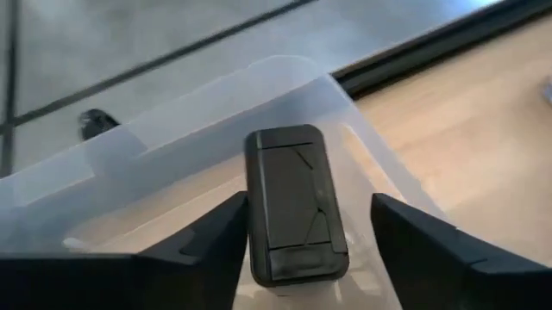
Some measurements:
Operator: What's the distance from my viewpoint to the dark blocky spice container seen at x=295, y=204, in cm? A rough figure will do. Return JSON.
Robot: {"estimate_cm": 9}
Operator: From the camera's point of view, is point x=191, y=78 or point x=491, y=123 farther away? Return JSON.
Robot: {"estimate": "point x=191, y=78"}
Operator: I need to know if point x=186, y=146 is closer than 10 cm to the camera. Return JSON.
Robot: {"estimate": false}
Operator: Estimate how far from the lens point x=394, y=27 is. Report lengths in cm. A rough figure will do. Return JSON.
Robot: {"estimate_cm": 144}
